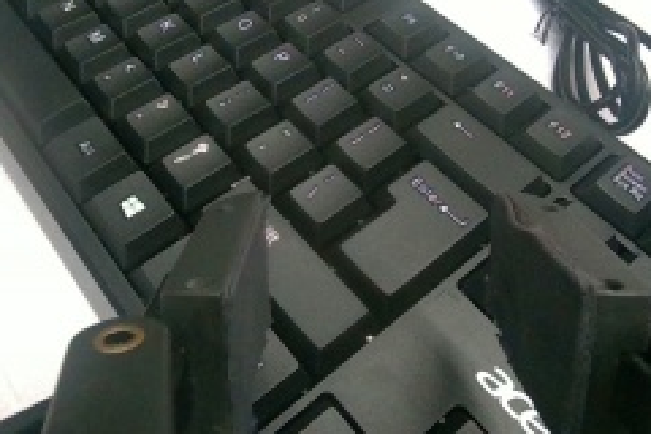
For my depth test, please say which of the Shift key near column 421, row 240 and the keyboard near column 193, row 58 is the farther object.
keyboard
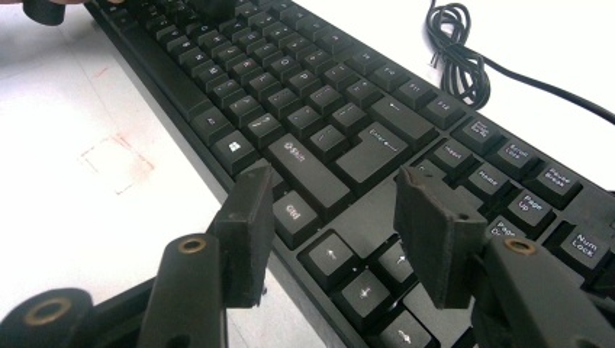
For my depth test, please say which of the keyboard near column 276, row 92 and the Shift key near column 325, row 192 is the farther object.
keyboard
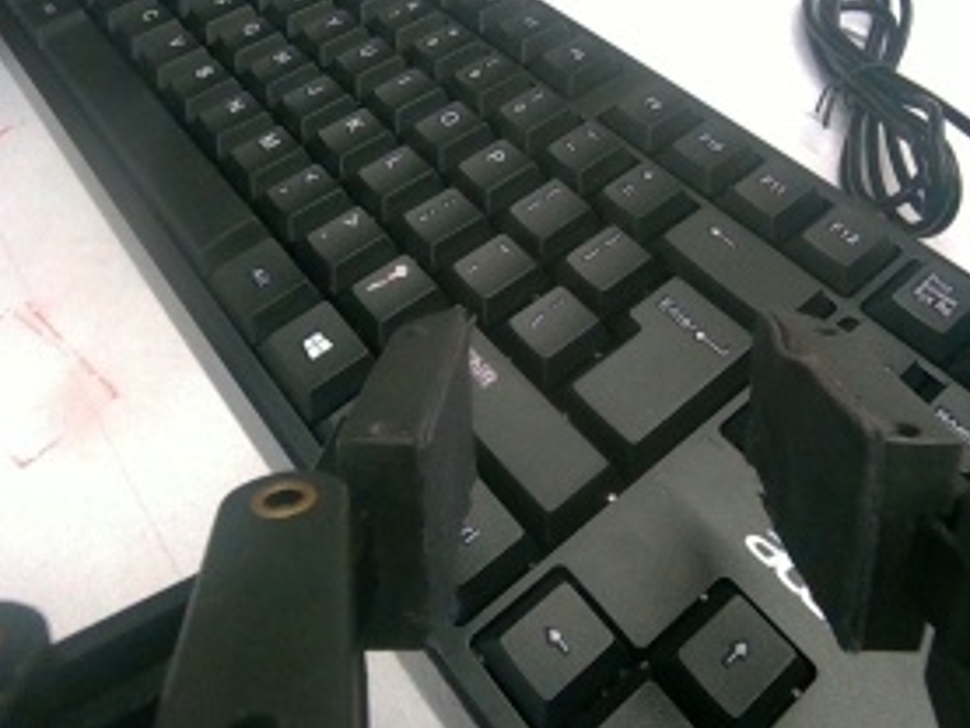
For my depth test, please say which of the Shift key near column 653, row 390 and the space bar near column 215, row 225 is the farther object.
space bar
